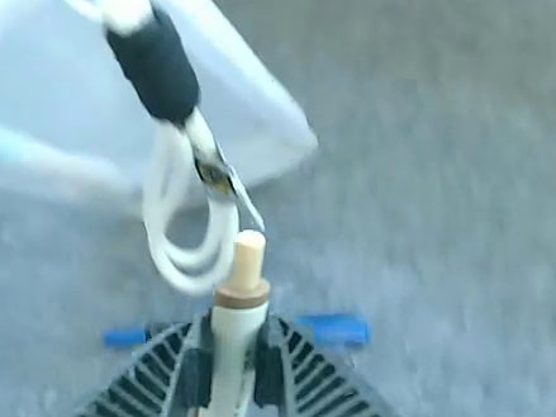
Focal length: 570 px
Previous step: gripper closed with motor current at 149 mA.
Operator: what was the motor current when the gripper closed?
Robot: 149 mA
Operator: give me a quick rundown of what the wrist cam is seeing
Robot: A ribbed black gripper holds a white stick-like object with a tan tip, below a looped white cord with a black sleeve, with a blue item and a blurry white object on a grey surface behind.
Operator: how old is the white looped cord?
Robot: Can't tell its age from the photo.
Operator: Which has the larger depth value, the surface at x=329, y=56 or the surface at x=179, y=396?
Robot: the surface at x=329, y=56
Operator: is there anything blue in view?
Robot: Yes, there's something blue near the bottom, behind the gripper.
